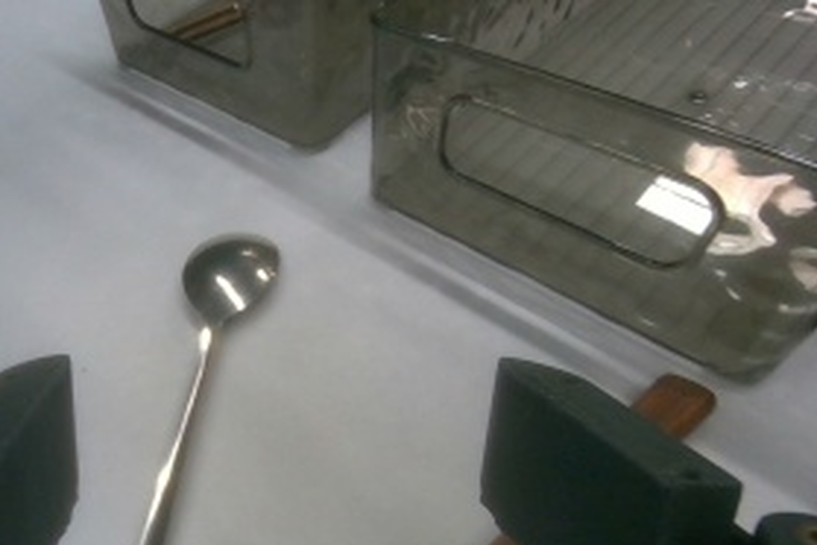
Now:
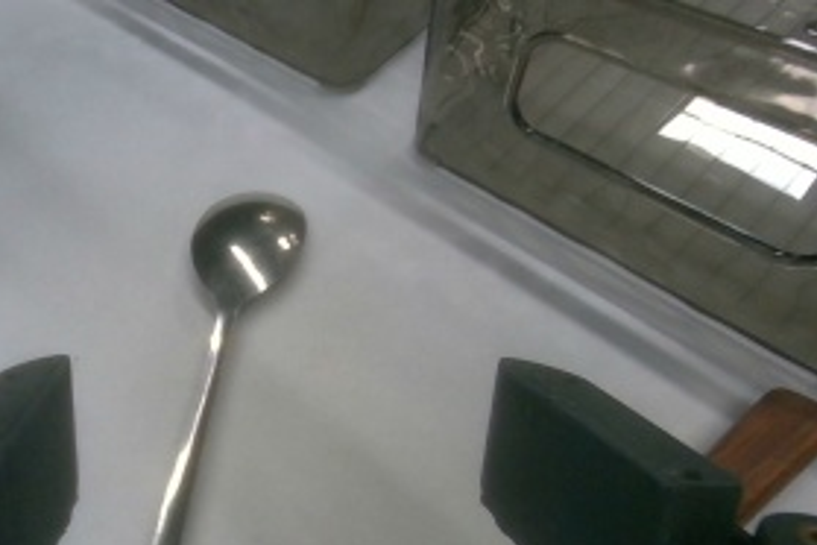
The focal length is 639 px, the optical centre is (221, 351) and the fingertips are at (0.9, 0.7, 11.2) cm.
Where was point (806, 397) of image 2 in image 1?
[689, 380]
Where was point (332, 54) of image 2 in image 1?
[301, 121]
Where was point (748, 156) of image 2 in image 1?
[643, 195]
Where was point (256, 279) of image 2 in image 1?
[235, 301]
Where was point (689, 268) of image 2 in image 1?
[596, 283]
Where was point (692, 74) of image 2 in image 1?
[585, 131]
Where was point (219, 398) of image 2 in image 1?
[205, 400]
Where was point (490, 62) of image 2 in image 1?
[423, 123]
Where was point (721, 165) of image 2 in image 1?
[622, 203]
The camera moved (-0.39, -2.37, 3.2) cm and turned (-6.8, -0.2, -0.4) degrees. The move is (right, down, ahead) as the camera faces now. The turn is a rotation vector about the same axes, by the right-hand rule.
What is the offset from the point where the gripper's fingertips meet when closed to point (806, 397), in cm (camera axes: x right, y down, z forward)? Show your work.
Same point in image 1: (689, 380)
Lens distortion: small
Without the rotation = (689, 380) rotated by (6.8, 0.2, 0.4) degrees = (693, 307)
Parallax in x = 693 - 806 = -113 px
Pixels from centre = 693 - 221 = 472 px
Depth = (focal length * move right - pixels from centre * move ahead) / parallax = (639 * (-0.39) - 472 * 3.2) / (-113) = (-249.21 - 1510.4) / (-113) = -1759.61 / (-113) = 15.6 cm
Right of the camera = (x - centre x) * depth / focal length = (806 - 221) * 15.6 / 639 = 14.3 cm
Down from the camera = (y - centre y) * depth / focal length = (397 - 351) * 15.6 / 639 = 1.1 cm
Offset = (right, down, depth) - fingertips = (14.3, 1.1, 15.6) - (0.9, 0.7, 11.2) = (13.4, 0.4, 4.4) cm
Between the fingers? no
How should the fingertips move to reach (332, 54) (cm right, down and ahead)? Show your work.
Same point in image 1: (301, 121)
Lens distortion: small
Without the rotation = (301, 121) rotated by (6.8, 0.2, 0.4) degrees = (309, 32)
Parallax in x = 309 - 332 = -23 px
Pixels from centre = 309 - 221 = 88 px
Depth = (focal length * move right - pixels from centre * move ahead) / parallax = (639 * (-0.39) - 88 * 3.2) / (-23) = (-249.21 - 281.6) / (-23) = -530.81 / (-23) = 23.1 cm
Right of the camera = (x - centre x) * depth / focal length = (332 - 221) * 23.1 / 639 = 4.0 cm
Down from the camera = (y - centre y) * depth / focal length = (54 - 351) * 23.1 / 639 = -10.7 cm
Offset = (right, down, depth) - fingertips = (4.0, -10.7, 23.1) - (0.9, 0.7, 11.2) = (3.1, -11.4, 11.9) cm
Between the fingers? no
